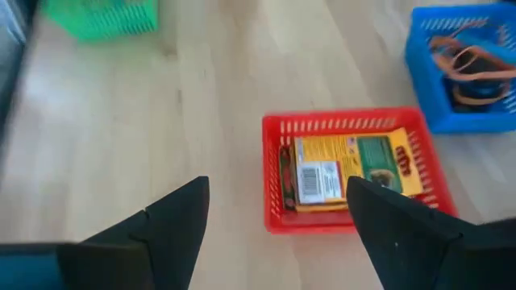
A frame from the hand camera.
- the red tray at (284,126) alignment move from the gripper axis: 17 millimetres to the right; 22 millimetres down
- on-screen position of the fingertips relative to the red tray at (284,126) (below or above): below
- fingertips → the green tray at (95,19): 405 millimetres
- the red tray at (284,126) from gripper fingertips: 162 millimetres
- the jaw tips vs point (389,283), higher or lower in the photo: higher
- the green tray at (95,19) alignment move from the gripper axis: 242 millimetres to the left; 91 millimetres up
